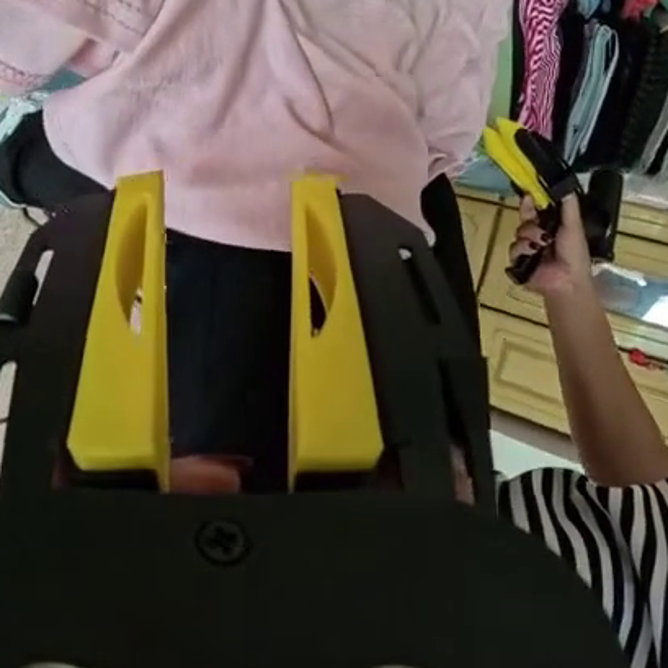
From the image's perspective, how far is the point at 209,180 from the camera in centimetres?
21.5

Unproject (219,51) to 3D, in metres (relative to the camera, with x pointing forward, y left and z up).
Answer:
(0.180, 0.050, 0.129)

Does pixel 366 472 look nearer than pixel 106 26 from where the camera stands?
Yes

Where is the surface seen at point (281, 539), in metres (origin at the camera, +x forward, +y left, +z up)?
(0.057, 0.005, -0.026)

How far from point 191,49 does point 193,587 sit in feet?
0.655

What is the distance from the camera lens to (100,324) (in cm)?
7.6

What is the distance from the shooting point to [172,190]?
0.700 ft

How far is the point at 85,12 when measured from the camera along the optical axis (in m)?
0.120

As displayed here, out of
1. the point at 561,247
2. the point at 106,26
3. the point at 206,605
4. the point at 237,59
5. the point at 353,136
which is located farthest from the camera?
the point at 561,247

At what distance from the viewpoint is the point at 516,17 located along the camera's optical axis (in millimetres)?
618

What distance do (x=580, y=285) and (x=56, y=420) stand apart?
0.516 m

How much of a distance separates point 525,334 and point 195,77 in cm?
152.7

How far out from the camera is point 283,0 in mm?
191

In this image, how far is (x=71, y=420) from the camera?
6.5 centimetres

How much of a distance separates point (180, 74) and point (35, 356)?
0.162 m

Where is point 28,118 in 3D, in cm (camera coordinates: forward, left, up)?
(47.5, 40.6, 27.2)

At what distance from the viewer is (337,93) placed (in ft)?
0.753

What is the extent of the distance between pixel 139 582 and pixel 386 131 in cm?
26.3

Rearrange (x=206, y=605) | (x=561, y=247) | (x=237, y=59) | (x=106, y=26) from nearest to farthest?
(x=206, y=605), (x=106, y=26), (x=237, y=59), (x=561, y=247)

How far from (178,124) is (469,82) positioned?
1.270 feet

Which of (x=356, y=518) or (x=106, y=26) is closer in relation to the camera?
(x=356, y=518)

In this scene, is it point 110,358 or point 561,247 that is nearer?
point 110,358

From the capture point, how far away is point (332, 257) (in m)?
0.096
